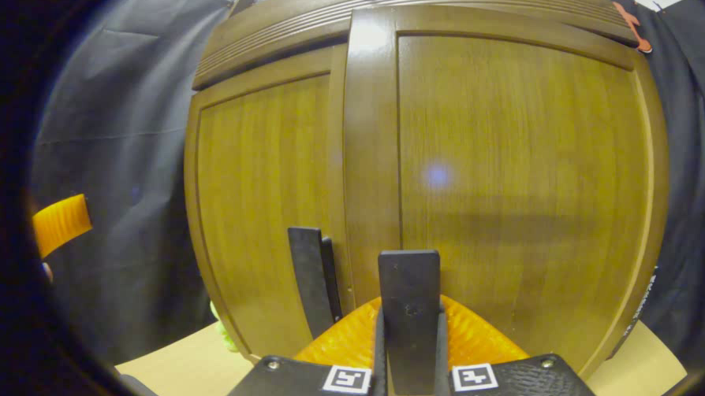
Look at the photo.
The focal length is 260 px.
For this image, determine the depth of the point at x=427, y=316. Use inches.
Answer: That's 4.5 in.
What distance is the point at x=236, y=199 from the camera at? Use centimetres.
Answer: Close to 27.7 cm.
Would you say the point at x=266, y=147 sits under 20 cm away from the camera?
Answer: No.
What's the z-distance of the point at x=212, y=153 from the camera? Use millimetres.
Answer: That's 281 mm.
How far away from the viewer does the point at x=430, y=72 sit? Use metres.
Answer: Somewhere near 0.143 m.
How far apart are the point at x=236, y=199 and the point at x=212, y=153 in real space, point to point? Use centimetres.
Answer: It comes to 7.6 cm.
